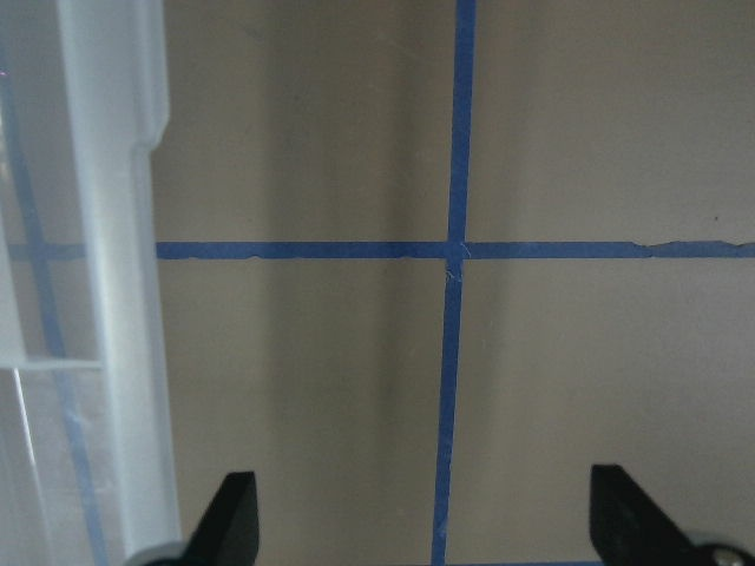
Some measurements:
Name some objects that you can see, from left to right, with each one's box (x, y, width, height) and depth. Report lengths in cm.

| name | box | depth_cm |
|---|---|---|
| blue tape | [157, 242, 290, 17] | 31.6 |
| blue tape | [431, 0, 44, 566] | 27.9 |
| blue tape | [466, 241, 289, 18] | 32.3 |

